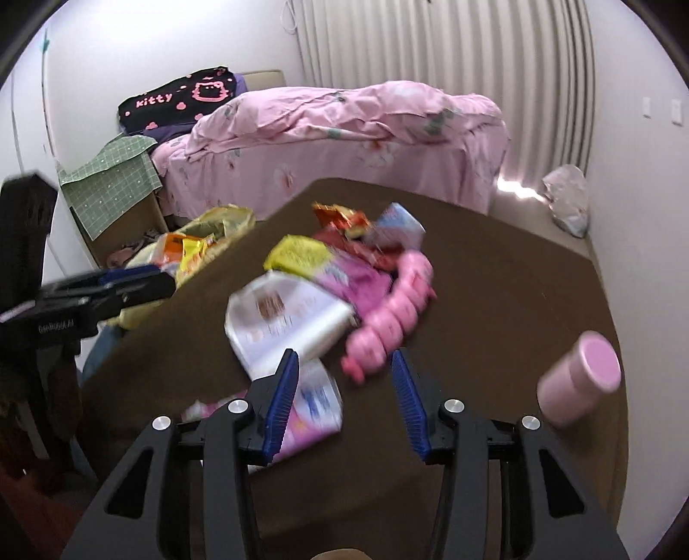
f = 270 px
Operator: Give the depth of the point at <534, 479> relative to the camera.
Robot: 1.6 in.
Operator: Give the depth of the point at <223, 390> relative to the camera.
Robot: 7.4 in.
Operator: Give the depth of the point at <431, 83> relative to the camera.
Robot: 64.3 in.
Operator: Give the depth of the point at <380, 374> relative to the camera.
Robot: 7.9 in.
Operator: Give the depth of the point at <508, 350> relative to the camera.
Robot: 8.3 in.
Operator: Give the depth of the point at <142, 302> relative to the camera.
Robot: 5.2 in.
